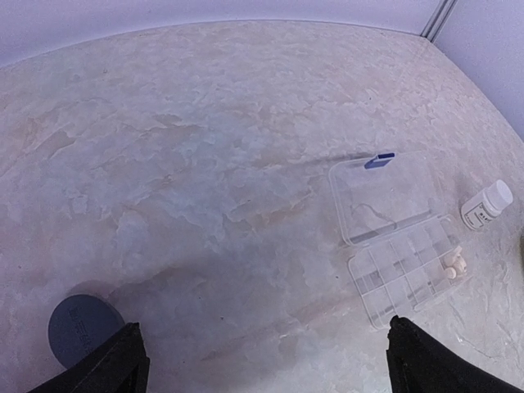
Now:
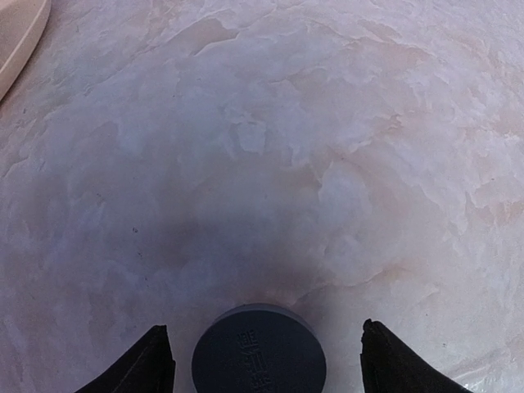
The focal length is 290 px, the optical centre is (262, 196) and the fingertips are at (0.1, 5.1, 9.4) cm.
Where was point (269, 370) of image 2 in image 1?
[88, 332]
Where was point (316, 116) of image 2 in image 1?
[116, 186]
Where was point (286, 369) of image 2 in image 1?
[97, 330]
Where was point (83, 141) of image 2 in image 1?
out of view
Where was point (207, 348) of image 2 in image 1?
[54, 323]
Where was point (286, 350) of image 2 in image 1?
[95, 317]
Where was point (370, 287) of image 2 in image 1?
[153, 283]
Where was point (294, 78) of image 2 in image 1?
[105, 165]
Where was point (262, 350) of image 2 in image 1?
[83, 320]
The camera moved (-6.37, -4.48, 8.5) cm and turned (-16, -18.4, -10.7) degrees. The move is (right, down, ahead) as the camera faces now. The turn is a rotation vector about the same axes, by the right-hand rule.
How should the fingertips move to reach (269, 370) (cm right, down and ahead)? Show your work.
Match in image 1: (88, 332)
Lens distortion: large, but it has little effect on this depth
With the camera's turn undone = (88, 332) rotated by (16, 18.4, 10.7) degrees = (194, 212)
Parallax in y = 212 − 370 = -158 px
Pixels from centre = 212 − 196 = 16 px
Depth = (focal length × move down − pixels from centre × move ahead) / parallax = (290 × (-4.48) − 16 × 8.5) / (-158) = (-1299.2 − 136) / (-158) = -1435.2 / (-158) = 9.1 cm
Right of the camera ≈ 0.2 cm
Down from the camera ≈ 6.2 cm
From the fingertips = (right, down, depth) − fingertips = (0.2, 6.2, 9.1) − (0.1, 5.1, 9.4) = (0.1, 1.1, -0.3) cm
Between the fingers? yes
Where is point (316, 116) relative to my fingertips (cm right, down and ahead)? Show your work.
Match in image 1: (116, 186)
Lens distortion: too large to triangulate
Estimated depth ≈ 13.8 cm
Right of the camera ≈ 2.6 cm
Down from the camera ≈ -4.0 cm
From the fingertips = (right, down, depth) − fingertips = (2.6, -4.0, 13.8) − (0.1, 5.1, 9.4) = (2.5, -9.1, 4.4) cm
Between the fingers? no
